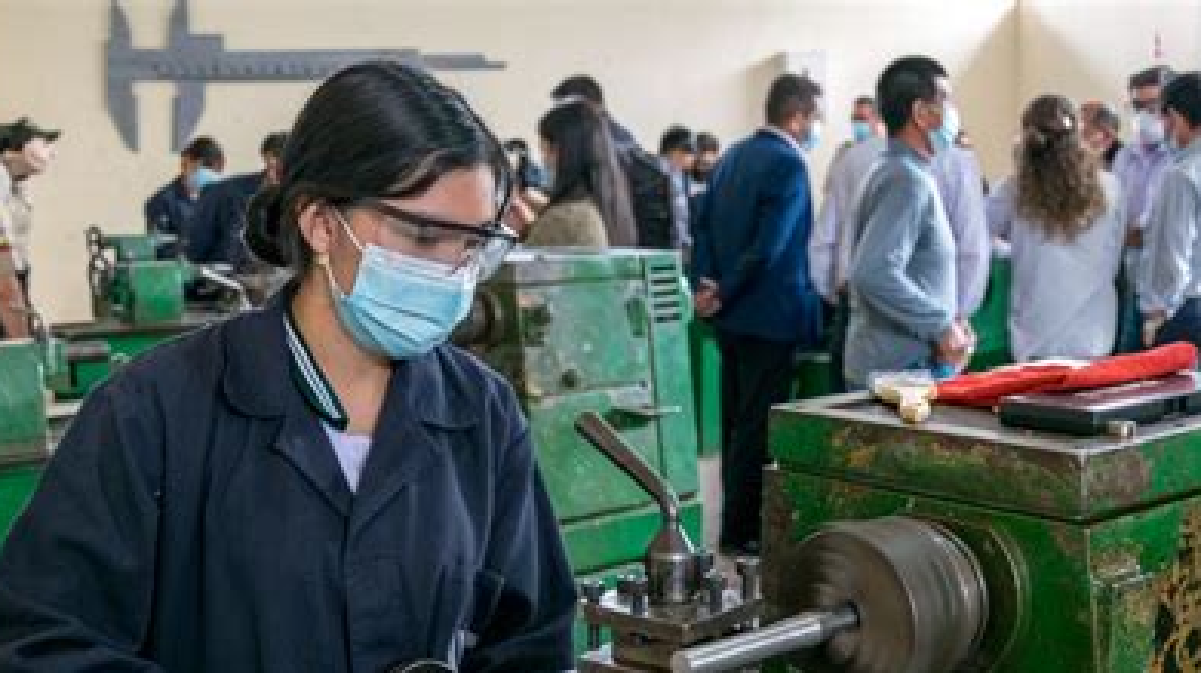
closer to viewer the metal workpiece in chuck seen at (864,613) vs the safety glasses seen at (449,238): metal workpiece in chuck
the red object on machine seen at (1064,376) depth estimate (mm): 1908
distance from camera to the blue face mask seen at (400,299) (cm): 217
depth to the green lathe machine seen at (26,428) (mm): 3610
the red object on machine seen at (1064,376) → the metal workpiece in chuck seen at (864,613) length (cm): 27
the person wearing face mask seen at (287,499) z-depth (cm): 210
